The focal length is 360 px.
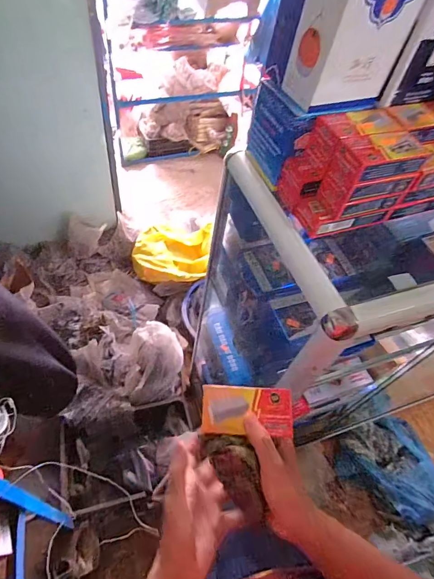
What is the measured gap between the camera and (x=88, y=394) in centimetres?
131.2

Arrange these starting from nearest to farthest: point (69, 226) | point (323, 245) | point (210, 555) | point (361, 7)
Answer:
point (361, 7) < point (210, 555) < point (323, 245) < point (69, 226)

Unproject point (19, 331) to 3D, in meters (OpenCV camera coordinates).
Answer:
(-0.238, 0.050, 0.431)

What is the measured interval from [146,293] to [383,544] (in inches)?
53.07

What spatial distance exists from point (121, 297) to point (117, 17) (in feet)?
5.841

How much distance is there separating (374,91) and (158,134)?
7.588ft

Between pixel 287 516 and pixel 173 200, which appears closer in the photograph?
pixel 287 516

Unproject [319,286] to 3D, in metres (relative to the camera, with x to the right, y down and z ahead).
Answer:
(0.138, -0.005, 0.494)

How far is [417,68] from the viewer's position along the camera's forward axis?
492 millimetres

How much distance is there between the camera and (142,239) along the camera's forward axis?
1.788m

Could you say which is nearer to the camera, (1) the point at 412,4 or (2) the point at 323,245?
(1) the point at 412,4

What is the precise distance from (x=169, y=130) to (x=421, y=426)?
2.340 meters

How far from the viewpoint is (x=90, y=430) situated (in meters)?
1.276

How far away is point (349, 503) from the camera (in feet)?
4.938

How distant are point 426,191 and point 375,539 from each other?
4.574ft

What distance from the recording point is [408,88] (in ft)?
1.698

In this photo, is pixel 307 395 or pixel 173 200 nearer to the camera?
pixel 307 395

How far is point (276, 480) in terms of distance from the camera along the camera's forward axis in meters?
0.433

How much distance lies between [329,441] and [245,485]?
4.136ft

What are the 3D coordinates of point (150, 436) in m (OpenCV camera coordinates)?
(-0.244, 0.529, 1.342)

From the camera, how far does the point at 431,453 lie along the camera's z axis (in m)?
1.689

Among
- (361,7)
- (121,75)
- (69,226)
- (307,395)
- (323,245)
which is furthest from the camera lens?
(121,75)

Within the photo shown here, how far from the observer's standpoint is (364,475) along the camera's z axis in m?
1.502
